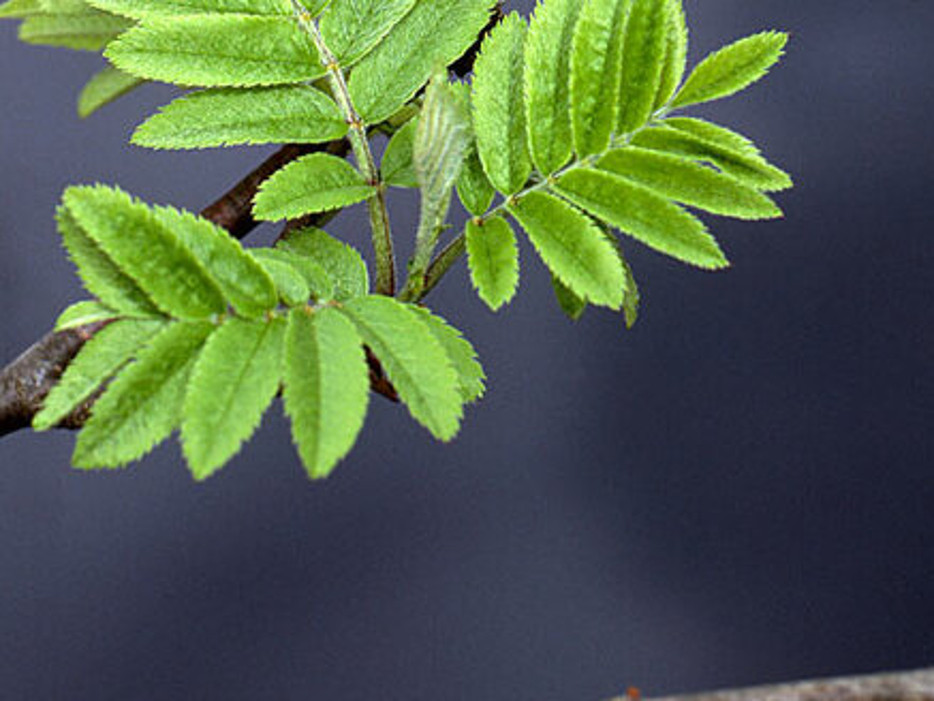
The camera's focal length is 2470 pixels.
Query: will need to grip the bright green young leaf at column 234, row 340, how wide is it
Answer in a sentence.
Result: I'd estimate 4.7 cm.
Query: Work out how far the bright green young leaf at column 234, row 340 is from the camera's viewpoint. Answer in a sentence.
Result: It's roughly 35.0 cm from the lens.
